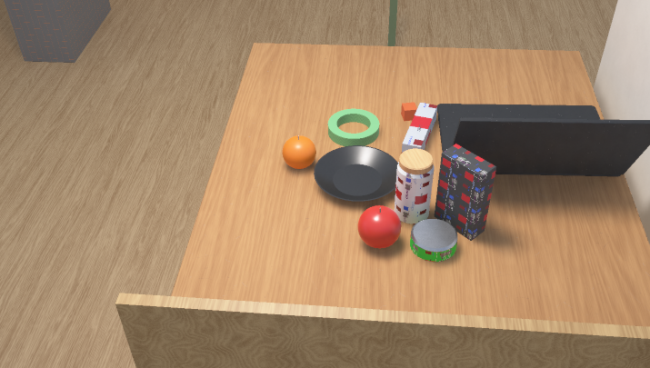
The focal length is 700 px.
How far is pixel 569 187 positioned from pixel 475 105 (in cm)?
31.4

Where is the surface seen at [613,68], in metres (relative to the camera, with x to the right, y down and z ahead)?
(0.713, -0.286, 1.756)

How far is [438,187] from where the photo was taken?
131.3 centimetres

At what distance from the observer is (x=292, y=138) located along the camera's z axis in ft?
4.785

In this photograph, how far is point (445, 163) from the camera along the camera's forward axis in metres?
1.268

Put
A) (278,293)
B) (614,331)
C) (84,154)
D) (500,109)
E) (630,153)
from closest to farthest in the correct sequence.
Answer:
(614,331)
(278,293)
(630,153)
(500,109)
(84,154)

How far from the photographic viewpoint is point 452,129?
1.560 metres

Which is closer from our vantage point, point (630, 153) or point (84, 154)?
point (630, 153)

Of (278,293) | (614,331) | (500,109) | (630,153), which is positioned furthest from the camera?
(500,109)

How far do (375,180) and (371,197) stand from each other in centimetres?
7.0

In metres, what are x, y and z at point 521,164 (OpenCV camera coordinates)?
(0.393, -0.040, 1.411)

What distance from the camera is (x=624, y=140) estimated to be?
1300 millimetres

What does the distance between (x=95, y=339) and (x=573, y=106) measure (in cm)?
150.7

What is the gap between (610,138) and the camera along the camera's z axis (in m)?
1.296

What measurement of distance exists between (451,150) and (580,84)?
62.0 centimetres

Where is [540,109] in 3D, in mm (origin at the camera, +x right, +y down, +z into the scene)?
(492, -170, 1613)

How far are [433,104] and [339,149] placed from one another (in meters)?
0.254

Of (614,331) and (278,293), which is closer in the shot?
(614,331)

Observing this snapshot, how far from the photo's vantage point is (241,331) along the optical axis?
100.0cm

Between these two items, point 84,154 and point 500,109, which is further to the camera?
point 84,154

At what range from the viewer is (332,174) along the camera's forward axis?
4.781ft

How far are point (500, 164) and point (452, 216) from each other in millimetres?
180

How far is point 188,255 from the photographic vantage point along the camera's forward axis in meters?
1.294
